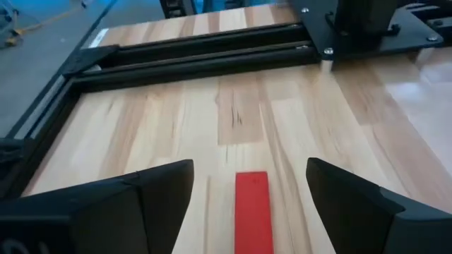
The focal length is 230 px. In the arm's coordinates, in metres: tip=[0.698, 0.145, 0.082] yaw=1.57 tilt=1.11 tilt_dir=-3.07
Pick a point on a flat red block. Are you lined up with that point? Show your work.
Flat red block: at (252, 211)
Going straight down, the gripper lands at: (257, 219)
Error right in the image: about -0.003 m
Error up in the image: about 0.006 m
Image right, in the arm's axes = (cos(yaw), sin(yaw)) = (cos(1.57), sin(1.57)) = (0.001, 1.000)
Image up, in the arm's axes = (-sin(yaw), cos(yaw)) = (-1.000, 0.001)
Move = error right * image right + error up * image up = -0.003 * (0.001, 1.000) + 0.006 * (-1.000, 0.001) = (-0.006, -0.003) m
Target = tip + move = (0.698, 0.145) + (-0.006, -0.003) = (0.692, 0.142) m
Length of the move = sqrt((-0.006)^2 + (-0.003)^2) = 0.007 m
Lined up (within 0.02 m)? 0.007 < 0.02, so yes
